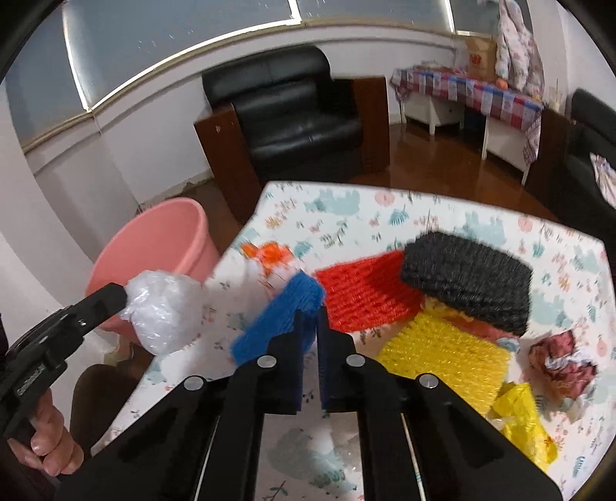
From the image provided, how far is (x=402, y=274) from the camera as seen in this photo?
0.142m

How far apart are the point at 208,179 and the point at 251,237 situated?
1.672 meters

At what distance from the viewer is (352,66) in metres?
1.380

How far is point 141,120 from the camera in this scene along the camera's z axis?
3.780 ft

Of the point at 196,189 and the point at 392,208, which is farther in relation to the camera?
the point at 196,189

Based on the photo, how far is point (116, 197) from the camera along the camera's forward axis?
1.232 meters

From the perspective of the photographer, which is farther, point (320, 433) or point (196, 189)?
point (196, 189)

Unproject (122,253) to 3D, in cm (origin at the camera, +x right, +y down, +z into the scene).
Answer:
(-31.7, -0.1, 31.2)

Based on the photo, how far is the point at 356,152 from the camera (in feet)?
3.637

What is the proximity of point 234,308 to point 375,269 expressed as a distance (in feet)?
0.438

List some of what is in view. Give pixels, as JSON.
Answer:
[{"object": "clear plastic wad", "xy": [162, 312]}, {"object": "blue foam net", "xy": [277, 320]}, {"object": "red net", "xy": [366, 289]}]

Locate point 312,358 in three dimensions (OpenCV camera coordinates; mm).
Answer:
(2, 81, 171)

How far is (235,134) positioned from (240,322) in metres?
0.900

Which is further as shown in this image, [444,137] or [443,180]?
[444,137]

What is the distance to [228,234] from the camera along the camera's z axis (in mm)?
1136

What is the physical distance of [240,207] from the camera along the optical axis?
1.116 m

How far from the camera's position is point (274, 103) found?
3.871 feet

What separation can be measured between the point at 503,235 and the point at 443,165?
131.4 centimetres
